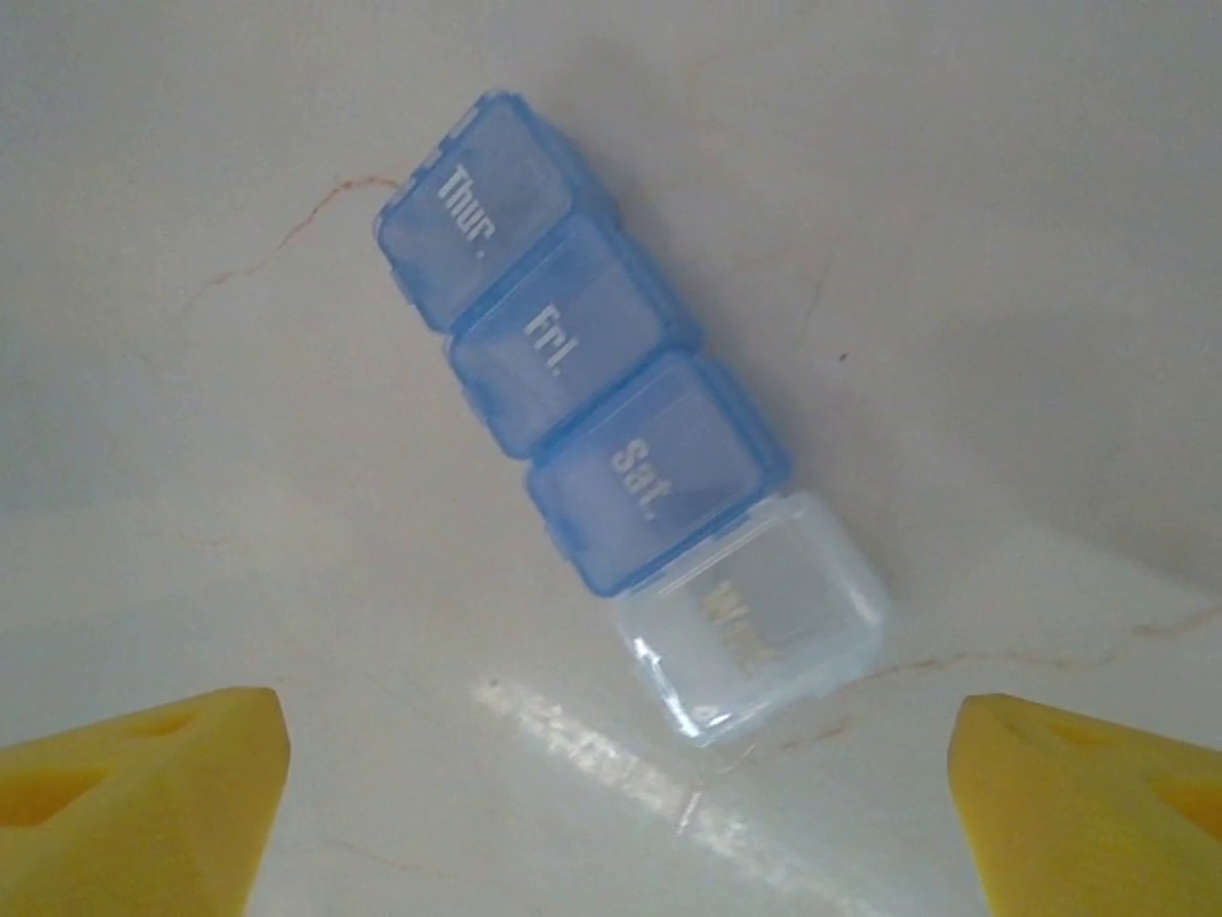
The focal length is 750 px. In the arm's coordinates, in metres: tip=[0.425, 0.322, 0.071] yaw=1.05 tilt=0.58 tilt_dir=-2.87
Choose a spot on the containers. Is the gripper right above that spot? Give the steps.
Containers: at (621, 505)
Where the gripper would land: (699, 651)
Error right in the picture ≈ -0.013 m
Error up in the picture ≈ 0.023 m
Picture right, in the arm's axes = (cos(yaw), sin(yaw)) = (cos(1.05), sin(1.05)) = (0.498, 0.867)
Picture up, in the arm's axes = (-sin(yaw), cos(yaw)) = (-0.867, 0.498)
Move = error right · picture right + error up · picture up = -0.013 · (0.498, 0.867) + 0.023 · (-0.867, 0.498) = (-0.026, 0.000) m
Target = tip + move = (0.425, 0.322) + (-0.026, 0.000) = (0.399, 0.322) m
Distance to move = √((-0.026)² + 0.000²) = 0.026 m
Lined up (within 0.02 m)? 0.026 ≥ 0.02, so no
